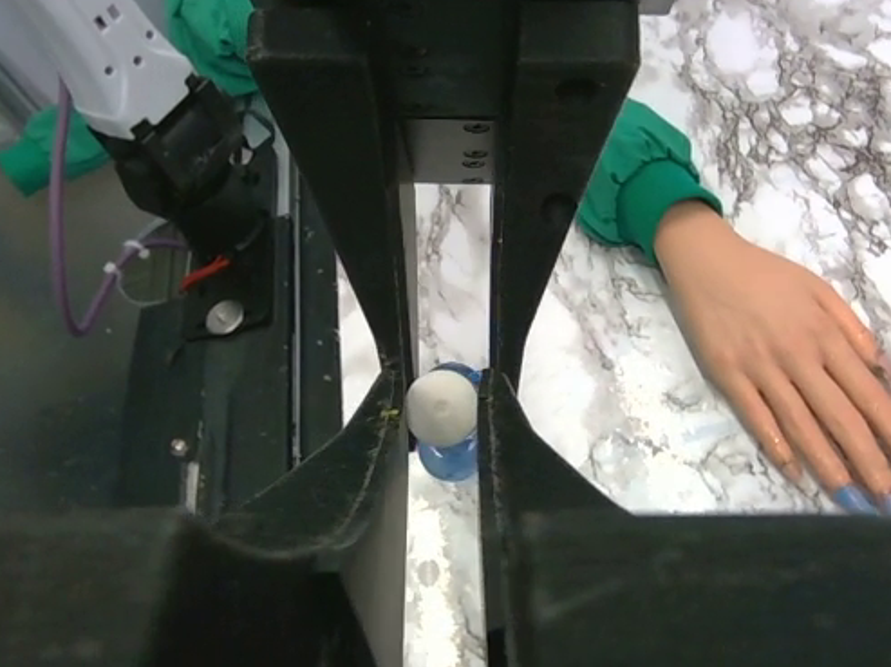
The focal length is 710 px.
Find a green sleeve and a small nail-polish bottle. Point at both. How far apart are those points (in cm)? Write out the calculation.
Green sleeve: at (646, 172), depth: about 43.8 cm
Small nail-polish bottle: at (441, 398), depth: about 13.9 cm
Gap across the image: about 14.7 cm
Depth gap = 43.8 - 13.9 = 29.9 cm
Straight-line distance = sqrt(gap across the image^2 + depth gap^2) = sqrt(14.7^2 + 29.9^2) = 33.3 cm
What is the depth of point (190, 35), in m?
0.661
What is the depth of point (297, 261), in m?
0.557
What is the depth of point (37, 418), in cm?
51.9
